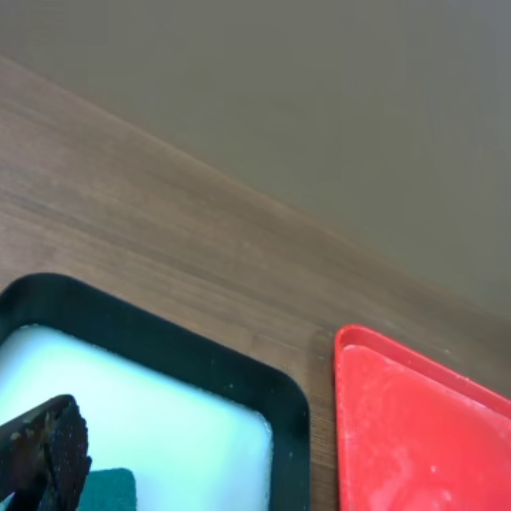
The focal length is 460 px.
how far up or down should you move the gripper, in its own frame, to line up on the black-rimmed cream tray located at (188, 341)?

down: 100 millimeters

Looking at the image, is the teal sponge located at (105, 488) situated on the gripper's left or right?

left

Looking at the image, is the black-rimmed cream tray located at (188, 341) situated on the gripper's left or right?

left

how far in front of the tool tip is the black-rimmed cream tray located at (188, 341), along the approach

162 millimeters

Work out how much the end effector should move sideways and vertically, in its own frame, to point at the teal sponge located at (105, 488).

left: 92 millimeters / down: 110 millimeters

